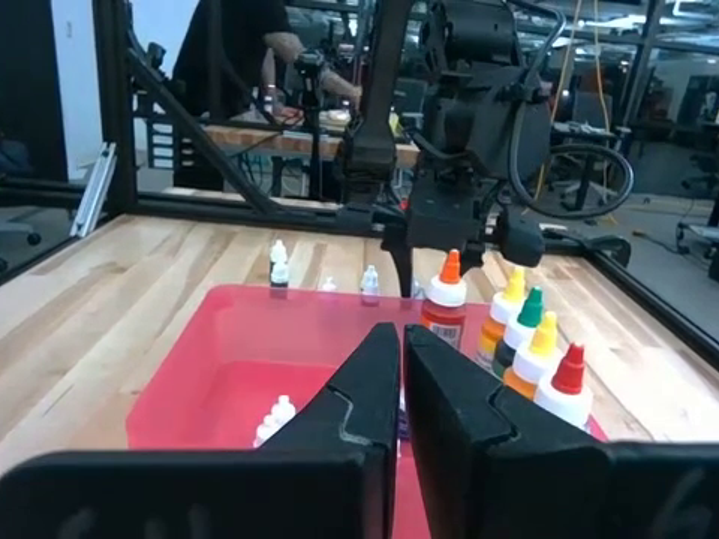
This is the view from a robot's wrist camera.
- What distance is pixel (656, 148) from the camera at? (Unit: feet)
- 14.1 ft
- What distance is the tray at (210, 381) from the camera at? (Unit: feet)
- 1.3 ft
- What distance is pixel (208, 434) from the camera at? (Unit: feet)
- 1.1 ft
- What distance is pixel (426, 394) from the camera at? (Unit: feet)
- 0.3 ft
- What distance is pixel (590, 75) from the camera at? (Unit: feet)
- 13.3 ft
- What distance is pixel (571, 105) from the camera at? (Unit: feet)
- 13.5 ft
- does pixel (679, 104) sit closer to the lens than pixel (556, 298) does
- no
